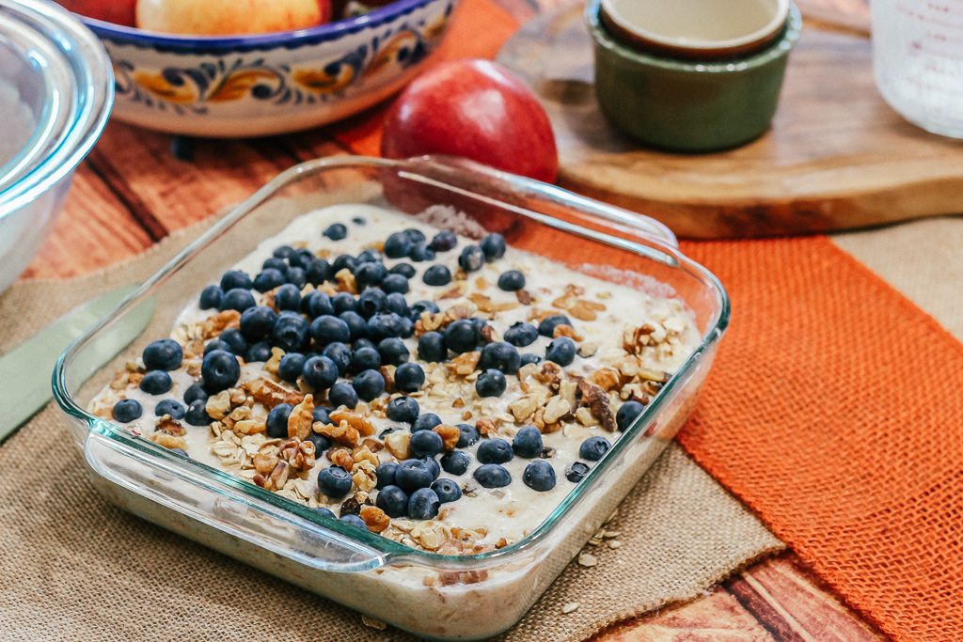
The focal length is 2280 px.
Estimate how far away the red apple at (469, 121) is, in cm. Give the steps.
Edge pixels: (383, 124), (558, 152)
Actual span ≈ 7.7 cm
Span in pixels = √((558 − 383)² + (152 − 124)²) = 177 px
Distance from the camera = focal length × actual span / span in pixels = 2280 × 7.7 / 177 = 99.2 cm
